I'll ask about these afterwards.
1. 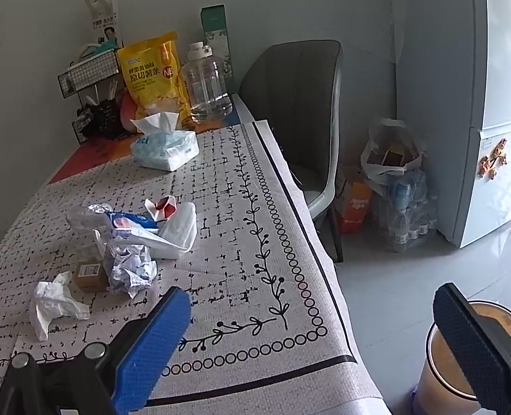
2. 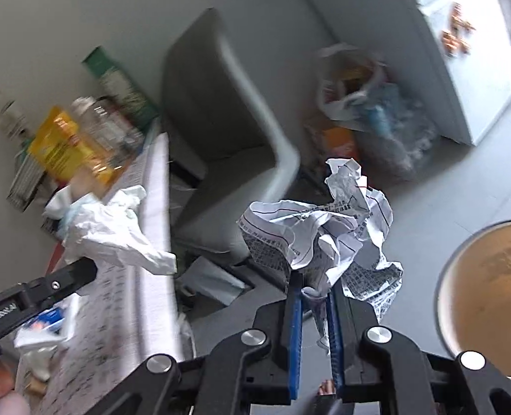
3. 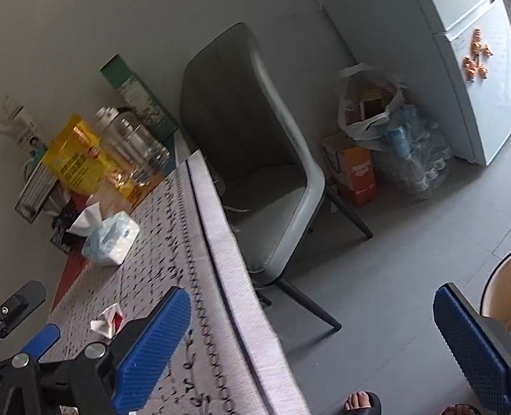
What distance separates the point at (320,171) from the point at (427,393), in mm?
716 mm
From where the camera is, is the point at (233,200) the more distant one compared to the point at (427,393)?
yes
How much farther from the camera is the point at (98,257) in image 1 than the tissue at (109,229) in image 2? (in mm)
225 mm
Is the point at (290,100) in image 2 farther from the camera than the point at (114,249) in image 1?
yes
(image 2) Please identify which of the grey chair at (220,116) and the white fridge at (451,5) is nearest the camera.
the white fridge
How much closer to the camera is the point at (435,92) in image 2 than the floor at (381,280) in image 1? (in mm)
277 mm
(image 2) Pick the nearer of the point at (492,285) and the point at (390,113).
the point at (492,285)
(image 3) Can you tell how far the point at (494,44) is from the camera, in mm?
706 mm
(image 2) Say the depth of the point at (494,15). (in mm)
673 mm
